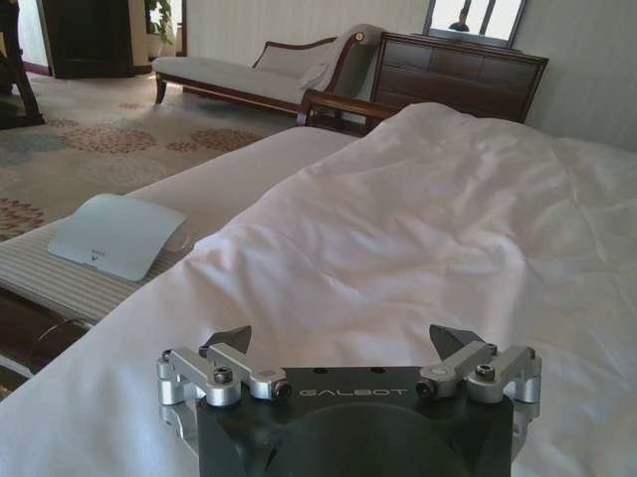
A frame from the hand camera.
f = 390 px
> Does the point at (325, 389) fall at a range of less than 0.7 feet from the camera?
yes
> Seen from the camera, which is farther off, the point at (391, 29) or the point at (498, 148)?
the point at (391, 29)
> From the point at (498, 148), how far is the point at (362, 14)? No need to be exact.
9 feet
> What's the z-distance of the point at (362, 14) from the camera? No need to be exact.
11 feet
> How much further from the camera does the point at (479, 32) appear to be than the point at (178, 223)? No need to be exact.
8 feet
